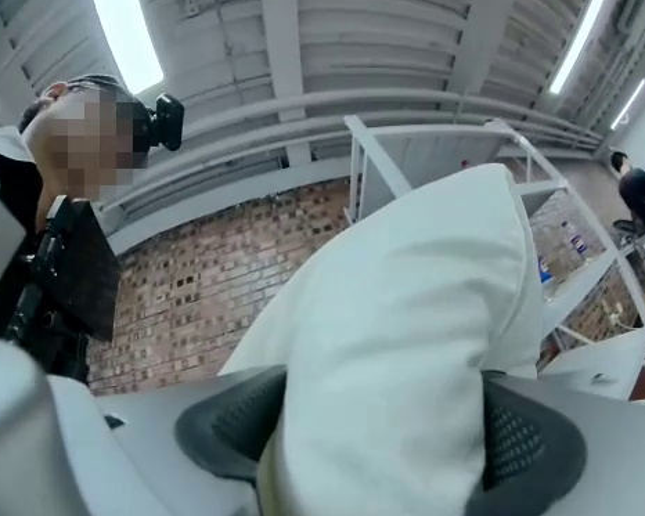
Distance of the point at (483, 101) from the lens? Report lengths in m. 1.29
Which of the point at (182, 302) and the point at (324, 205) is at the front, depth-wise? point at (182, 302)
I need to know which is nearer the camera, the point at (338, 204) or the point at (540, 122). point at (338, 204)
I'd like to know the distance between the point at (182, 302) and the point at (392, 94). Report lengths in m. 1.92
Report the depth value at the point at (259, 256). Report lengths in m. 1.27
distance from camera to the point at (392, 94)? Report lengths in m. 1.22
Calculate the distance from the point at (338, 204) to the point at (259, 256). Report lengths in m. 0.62
